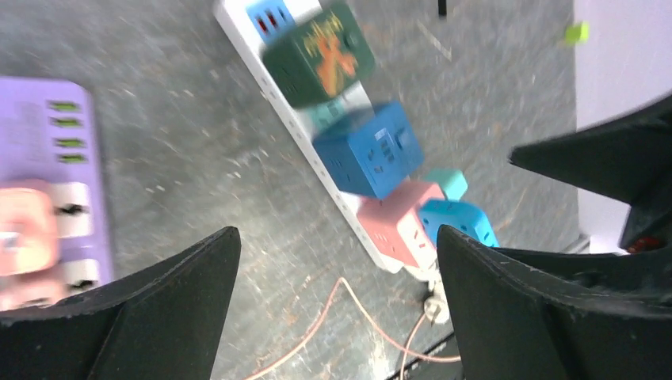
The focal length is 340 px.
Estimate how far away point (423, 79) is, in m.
0.41
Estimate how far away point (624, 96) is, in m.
0.60
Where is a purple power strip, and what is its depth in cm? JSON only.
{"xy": [47, 142], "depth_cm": 20.1}
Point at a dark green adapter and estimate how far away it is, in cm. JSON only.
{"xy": [317, 51], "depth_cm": 22.9}
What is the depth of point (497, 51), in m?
0.48
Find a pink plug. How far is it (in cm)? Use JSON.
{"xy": [24, 229], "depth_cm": 16.4}
